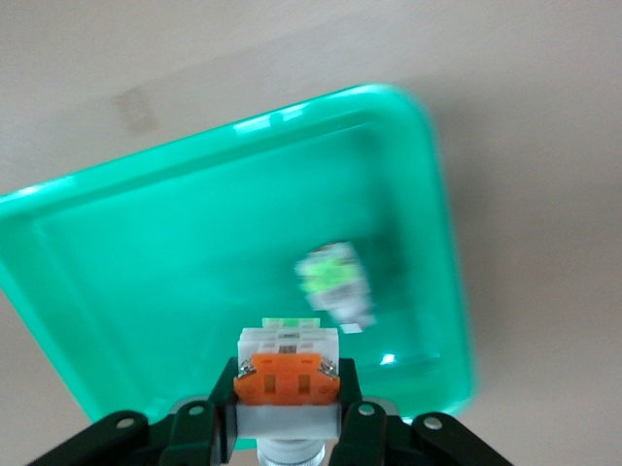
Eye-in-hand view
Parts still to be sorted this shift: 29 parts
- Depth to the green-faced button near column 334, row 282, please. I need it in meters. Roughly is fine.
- The green-faced button near column 334, row 282 sits about 0.26 m away.
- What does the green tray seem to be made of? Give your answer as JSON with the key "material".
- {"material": "plastic"}
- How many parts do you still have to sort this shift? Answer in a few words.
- 29 parts
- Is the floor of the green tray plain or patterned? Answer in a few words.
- plain
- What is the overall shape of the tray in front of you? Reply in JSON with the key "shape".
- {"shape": "rectangular with rounded corners"}
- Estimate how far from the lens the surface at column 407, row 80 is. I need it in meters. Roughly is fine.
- Close to 0.23 m.
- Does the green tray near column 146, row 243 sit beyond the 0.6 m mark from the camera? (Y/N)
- N
